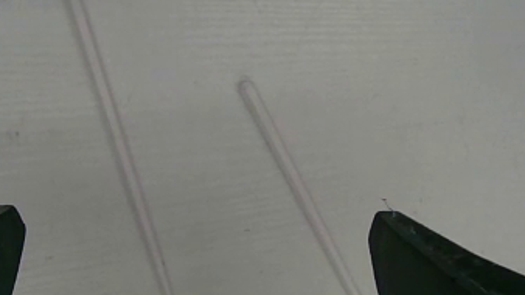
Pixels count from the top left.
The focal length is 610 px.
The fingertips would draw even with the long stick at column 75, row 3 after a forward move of 140 mm.
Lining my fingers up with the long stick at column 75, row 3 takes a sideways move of 59 mm left.
